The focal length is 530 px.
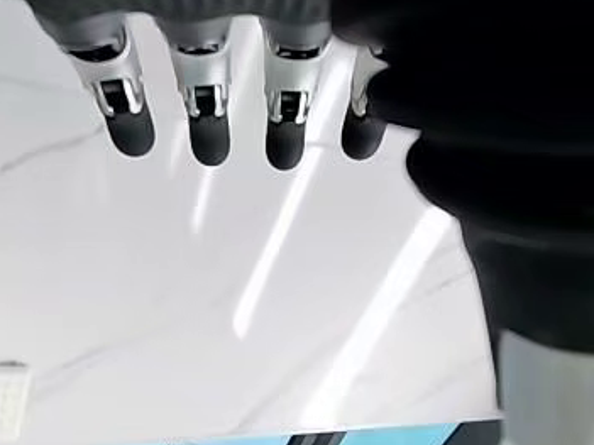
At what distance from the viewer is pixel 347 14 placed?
0.068 m

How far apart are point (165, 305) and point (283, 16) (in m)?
0.902

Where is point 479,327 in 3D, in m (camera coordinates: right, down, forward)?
(0.456, 0.264, 1.302)

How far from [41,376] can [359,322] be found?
2.106 ft

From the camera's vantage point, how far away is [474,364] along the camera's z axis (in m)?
1.407

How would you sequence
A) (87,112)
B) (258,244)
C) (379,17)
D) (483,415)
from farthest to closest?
(483,415) > (258,244) > (87,112) > (379,17)

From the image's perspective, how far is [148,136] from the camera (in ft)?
0.599

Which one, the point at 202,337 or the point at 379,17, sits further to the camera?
the point at 202,337

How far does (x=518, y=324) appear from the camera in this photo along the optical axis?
77 millimetres

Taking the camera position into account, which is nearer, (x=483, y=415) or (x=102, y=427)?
(x=102, y=427)

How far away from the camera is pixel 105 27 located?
105 millimetres

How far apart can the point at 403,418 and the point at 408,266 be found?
23.41 inches

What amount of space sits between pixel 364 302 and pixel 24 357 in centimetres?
65.8

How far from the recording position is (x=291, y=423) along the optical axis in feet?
4.199

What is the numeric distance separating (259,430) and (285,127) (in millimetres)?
1195

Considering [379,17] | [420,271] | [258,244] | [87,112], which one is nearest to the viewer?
[379,17]

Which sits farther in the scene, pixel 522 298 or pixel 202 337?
pixel 202 337

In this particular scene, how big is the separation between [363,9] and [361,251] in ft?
3.134

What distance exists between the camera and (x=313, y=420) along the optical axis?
130.2 cm

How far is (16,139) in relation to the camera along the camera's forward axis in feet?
2.358

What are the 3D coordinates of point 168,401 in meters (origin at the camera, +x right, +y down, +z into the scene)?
(-0.274, 0.384, 1.095)

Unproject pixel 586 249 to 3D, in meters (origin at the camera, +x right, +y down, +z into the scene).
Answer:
(0.035, 0.003, 0.064)

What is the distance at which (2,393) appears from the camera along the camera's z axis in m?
0.950
